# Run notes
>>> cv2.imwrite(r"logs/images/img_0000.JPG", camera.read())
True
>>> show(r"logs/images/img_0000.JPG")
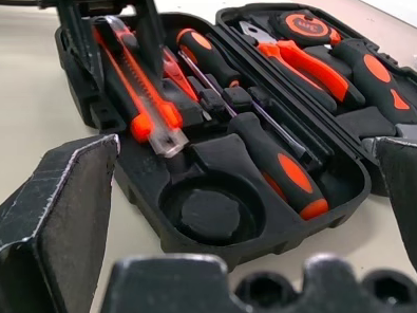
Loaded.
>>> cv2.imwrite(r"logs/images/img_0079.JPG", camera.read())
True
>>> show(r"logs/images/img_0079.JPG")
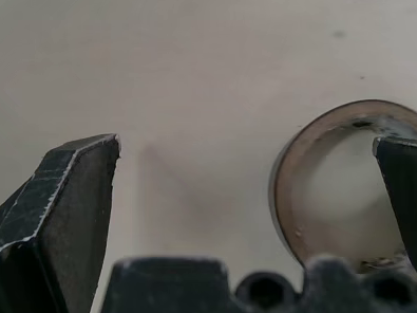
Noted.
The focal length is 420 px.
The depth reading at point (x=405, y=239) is 91 millimeters.
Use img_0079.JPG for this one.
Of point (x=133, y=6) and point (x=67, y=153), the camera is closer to point (x=67, y=153).
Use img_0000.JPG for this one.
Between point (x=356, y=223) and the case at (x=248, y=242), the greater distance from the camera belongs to point (x=356, y=223).
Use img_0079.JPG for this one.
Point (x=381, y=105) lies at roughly 106 millimeters from the camera.
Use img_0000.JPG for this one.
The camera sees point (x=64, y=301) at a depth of 66 millimeters.
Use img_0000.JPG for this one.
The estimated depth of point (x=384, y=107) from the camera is 321 millimeters.
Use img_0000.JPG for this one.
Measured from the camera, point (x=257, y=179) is 243 millimeters away.
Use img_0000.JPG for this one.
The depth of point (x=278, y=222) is 222 millimeters.
